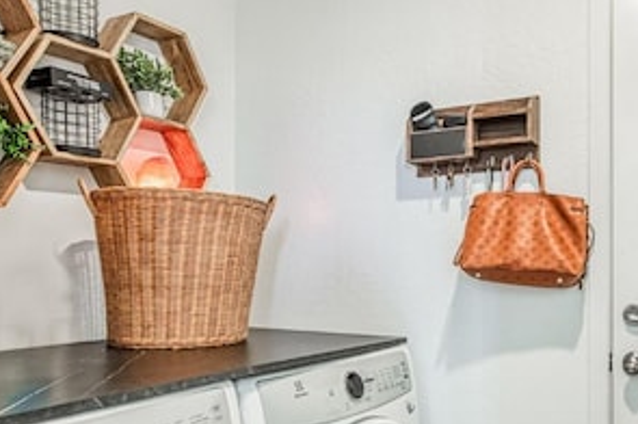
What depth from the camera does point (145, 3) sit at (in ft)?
7.45

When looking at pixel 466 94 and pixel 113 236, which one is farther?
pixel 466 94

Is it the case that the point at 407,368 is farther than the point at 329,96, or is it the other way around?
the point at 329,96

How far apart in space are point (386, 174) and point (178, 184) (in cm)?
66

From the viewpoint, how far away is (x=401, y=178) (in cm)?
209

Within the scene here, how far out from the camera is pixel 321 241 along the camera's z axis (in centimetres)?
225

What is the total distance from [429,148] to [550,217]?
0.45 m

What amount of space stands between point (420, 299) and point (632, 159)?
2.48 ft

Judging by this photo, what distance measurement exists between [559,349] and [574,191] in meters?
0.46

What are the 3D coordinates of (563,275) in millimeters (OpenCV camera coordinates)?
(667, 174, 1649)

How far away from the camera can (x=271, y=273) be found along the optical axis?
2365 millimetres

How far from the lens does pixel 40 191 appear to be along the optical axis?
6.24ft

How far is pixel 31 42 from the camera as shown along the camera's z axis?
1.82 meters

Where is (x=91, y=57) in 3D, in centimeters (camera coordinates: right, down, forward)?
(-63, -42, 199)

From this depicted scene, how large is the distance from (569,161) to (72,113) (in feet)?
4.68

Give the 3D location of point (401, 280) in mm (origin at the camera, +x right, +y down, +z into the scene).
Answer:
(277, 230, 2058)

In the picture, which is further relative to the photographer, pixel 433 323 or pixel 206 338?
pixel 433 323

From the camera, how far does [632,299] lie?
5.40 feet

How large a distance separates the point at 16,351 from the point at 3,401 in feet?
2.56

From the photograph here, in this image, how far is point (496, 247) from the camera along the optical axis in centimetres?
170

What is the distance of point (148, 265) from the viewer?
1.60 meters
